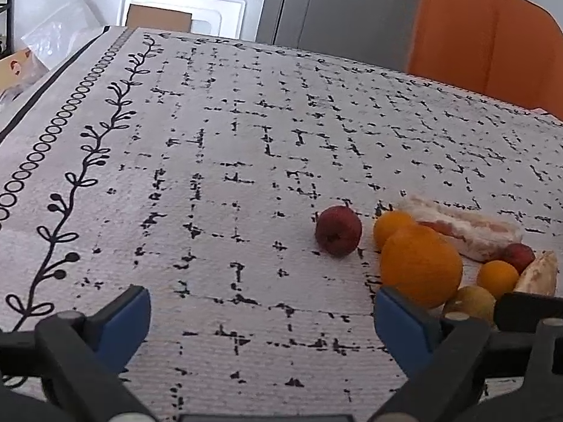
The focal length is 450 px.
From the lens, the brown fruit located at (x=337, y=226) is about 0.218 m away.
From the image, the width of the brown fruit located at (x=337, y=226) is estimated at 0.023 m.
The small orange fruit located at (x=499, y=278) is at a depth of 0.209 m.
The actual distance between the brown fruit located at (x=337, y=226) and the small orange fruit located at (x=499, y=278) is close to 0.092 m.
